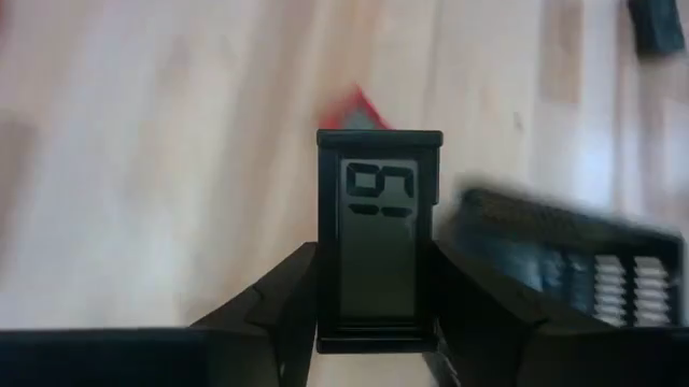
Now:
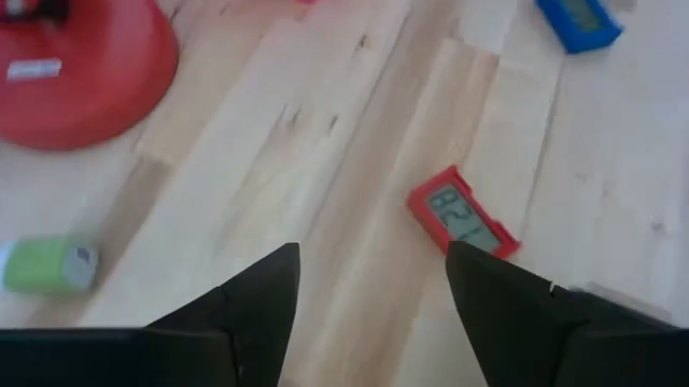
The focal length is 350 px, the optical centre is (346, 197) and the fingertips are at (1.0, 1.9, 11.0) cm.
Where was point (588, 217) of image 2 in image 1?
[470, 121]
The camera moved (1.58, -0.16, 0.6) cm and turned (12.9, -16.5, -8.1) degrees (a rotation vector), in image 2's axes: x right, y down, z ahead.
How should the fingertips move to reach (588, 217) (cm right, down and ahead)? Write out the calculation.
Same point in image 1: (470, 121)
Lens distortion: small, but there's too little parallax to triangulate reliably
Depth ~ 22.0 cm
Right of the camera ~ 15.4 cm
Down from the camera ~ 1.3 cm
Offset = (right, down, depth) - fingertips = (15.4, 1.3, 22.0) - (1.0, 1.9, 11.0) = (14.4, -0.6, 11.0) cm
Between the fingers? no
